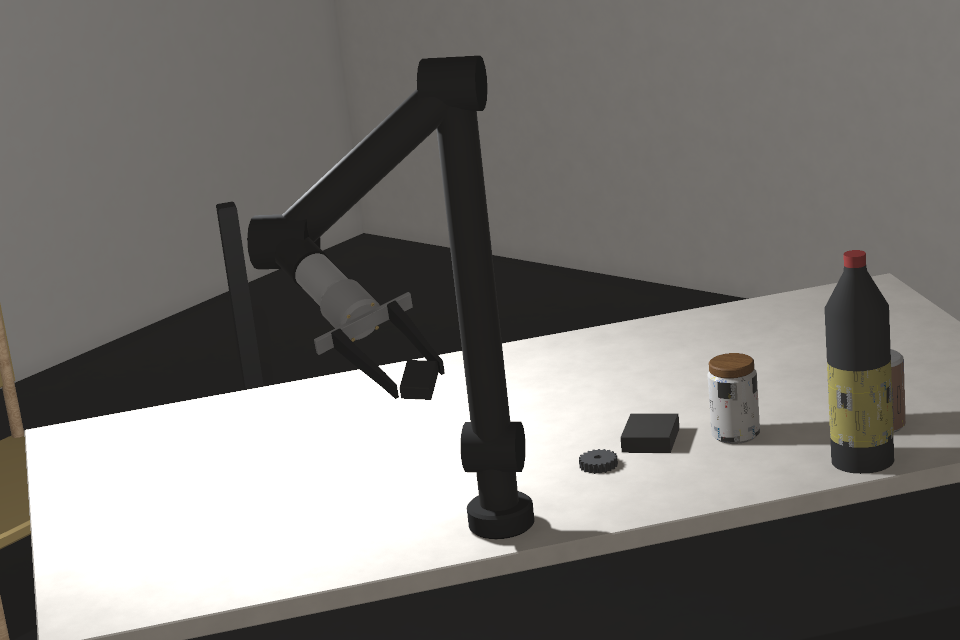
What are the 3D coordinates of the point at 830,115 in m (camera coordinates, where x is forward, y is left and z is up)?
(5.777, -1.008, 0.588)

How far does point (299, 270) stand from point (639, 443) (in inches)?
26.87

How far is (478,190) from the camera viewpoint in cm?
258.3

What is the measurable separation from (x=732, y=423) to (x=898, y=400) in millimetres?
242

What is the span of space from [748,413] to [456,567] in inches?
20.87

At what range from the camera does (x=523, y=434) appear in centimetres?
274.7

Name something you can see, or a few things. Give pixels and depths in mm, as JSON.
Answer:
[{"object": "gear", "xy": [598, 461], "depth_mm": 2907}, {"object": "box", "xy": [650, 433], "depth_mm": 2953}]

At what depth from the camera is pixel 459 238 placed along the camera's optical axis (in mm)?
2602

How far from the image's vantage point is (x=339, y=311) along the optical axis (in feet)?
7.983

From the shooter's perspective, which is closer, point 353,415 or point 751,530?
point 353,415

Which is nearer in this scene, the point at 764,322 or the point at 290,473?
the point at 290,473

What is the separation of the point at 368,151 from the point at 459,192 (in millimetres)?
131

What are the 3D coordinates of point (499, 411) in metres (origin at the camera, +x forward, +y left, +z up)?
(2.691, -0.026, -0.123)

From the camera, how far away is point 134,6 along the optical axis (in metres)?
6.285

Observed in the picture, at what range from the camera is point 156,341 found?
637.2 cm

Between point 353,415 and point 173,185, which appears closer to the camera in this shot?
point 353,415

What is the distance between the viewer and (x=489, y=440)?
270.2cm

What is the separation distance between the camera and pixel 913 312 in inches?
132.94
